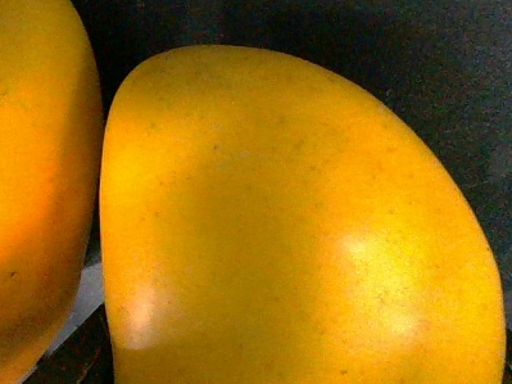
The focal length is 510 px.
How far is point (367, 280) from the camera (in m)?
0.063
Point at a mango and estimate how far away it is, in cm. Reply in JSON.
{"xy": [298, 280], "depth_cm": 6.3}
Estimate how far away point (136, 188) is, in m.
0.069
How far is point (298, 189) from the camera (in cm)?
6.4
